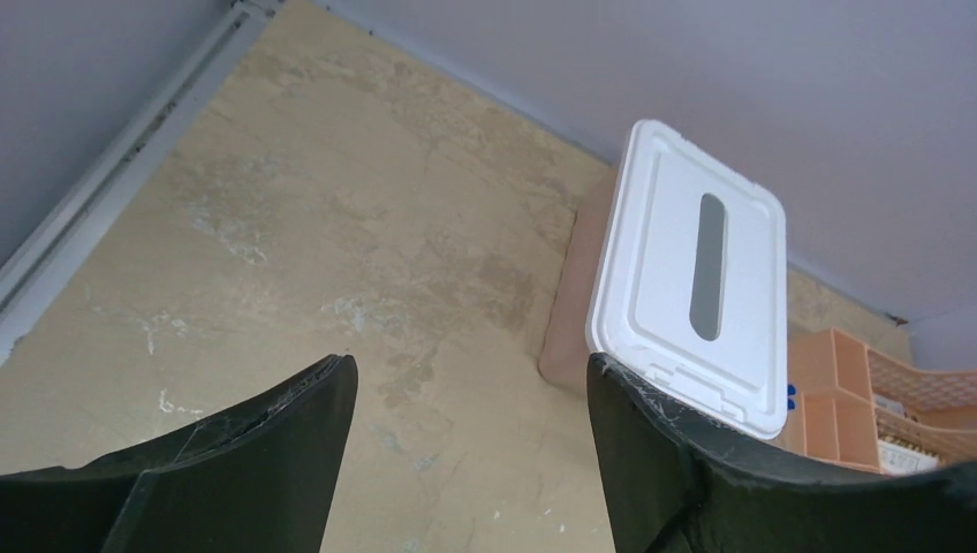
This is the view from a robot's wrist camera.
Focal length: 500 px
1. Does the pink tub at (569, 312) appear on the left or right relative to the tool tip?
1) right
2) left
1
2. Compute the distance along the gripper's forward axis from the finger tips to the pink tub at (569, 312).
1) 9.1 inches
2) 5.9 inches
1
